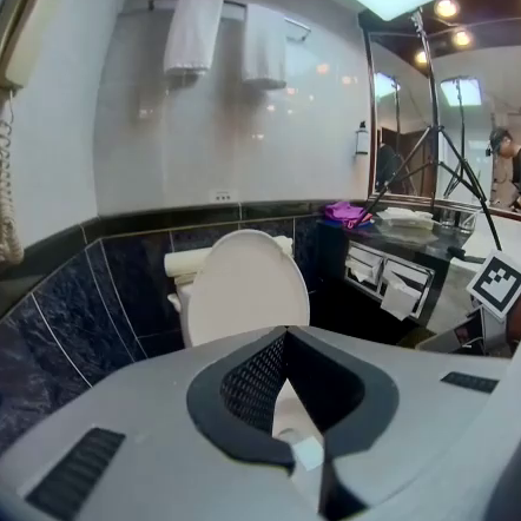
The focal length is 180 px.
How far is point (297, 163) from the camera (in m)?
0.674
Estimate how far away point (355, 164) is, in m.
0.829
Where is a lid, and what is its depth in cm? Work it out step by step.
Position in the image: (249, 287)
Opposite edges: (192, 292), (300, 272)
Apparent span = √((300 − 192)² + (292 − 272)²) = 110 px
True span ≈ 29.9 cm
Depth = focal length × true span ÷ apparent span = 180 × 29.9 ÷ 110 = 48.9 cm
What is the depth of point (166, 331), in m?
0.576
